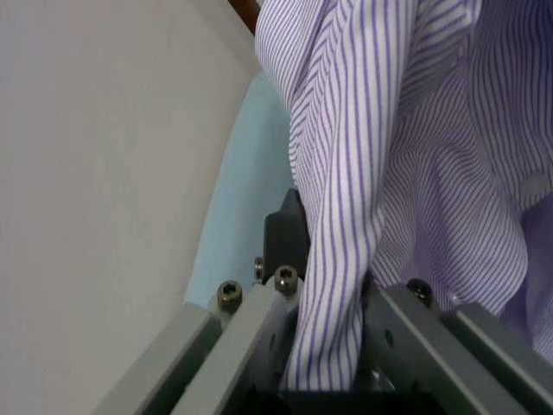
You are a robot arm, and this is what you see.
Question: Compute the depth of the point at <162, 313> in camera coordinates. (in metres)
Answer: Somewhere near 0.495 m.

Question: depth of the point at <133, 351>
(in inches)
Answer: Approximately 17.8 in.

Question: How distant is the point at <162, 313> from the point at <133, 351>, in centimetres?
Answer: I get 6.4 cm.

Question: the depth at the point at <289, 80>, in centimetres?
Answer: 14.3 cm.

